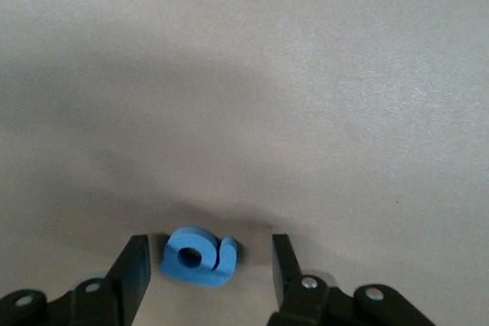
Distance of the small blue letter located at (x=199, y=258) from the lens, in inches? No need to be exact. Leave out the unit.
6
